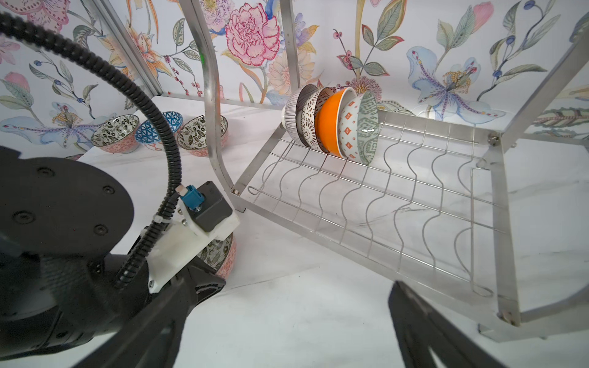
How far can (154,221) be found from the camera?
159 mm

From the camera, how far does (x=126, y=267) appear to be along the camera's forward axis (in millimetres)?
154

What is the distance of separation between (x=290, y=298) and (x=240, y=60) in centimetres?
56.3

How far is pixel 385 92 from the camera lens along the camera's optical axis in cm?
50.2

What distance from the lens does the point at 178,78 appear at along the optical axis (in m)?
0.706

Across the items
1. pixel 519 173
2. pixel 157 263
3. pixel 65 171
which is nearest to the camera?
pixel 65 171

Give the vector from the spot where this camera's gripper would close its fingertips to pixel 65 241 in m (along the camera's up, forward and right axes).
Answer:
(0.019, 0.005, -0.106)

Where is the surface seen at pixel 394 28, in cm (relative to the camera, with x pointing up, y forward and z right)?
(27.4, 41.2, 21.7)

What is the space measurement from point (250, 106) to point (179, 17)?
0.917 feet

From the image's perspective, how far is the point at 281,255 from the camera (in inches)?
13.07

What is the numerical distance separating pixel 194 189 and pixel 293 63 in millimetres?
338

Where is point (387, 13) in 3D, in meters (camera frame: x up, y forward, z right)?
(0.293, 0.400, 0.196)

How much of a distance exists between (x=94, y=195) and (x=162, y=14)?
0.653m

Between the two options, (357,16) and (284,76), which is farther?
(284,76)

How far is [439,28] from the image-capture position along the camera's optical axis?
389 mm

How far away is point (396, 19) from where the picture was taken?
40.2cm

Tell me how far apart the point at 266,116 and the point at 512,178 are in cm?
52.3

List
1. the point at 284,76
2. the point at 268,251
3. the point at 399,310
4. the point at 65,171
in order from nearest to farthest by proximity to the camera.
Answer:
the point at 399,310 → the point at 65,171 → the point at 268,251 → the point at 284,76

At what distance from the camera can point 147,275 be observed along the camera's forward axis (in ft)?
0.587

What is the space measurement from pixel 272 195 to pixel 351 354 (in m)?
0.252

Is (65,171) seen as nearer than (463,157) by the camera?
Yes

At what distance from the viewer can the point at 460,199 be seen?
0.347 metres

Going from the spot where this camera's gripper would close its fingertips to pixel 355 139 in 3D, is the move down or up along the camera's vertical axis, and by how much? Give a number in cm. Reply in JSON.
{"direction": "up", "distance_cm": 10.0}

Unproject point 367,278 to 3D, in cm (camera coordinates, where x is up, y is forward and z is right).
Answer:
(-14.1, 29.6, 11.6)

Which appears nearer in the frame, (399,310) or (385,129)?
(399,310)

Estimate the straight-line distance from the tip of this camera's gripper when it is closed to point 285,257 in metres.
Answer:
0.247

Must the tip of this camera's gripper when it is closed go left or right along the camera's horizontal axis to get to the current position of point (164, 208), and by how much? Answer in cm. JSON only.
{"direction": "left", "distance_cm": 9.5}
